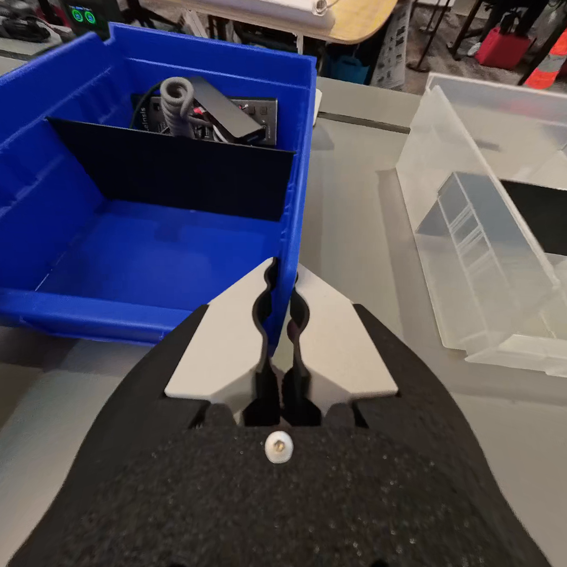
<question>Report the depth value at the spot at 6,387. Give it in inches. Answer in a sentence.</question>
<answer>The spot at 6,387 appears at a camera distance of 6.1 inches.</answer>
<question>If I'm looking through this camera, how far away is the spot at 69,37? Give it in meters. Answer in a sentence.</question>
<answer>From the viewpoint of this photo, the spot at 69,37 is 0.398 meters away.</answer>
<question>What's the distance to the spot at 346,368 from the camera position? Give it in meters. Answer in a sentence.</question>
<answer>The depth of the spot at 346,368 is 0.070 meters.</answer>
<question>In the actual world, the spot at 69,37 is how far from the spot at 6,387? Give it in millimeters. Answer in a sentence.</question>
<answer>The direct distance between the spot at 69,37 and the spot at 6,387 works out to 565 millimeters.</answer>
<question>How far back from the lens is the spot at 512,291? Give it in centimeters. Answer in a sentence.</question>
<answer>Looking through the camera, the spot at 512,291 is about 14.2 centimeters away.</answer>
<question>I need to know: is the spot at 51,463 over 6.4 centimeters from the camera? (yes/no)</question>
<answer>yes</answer>
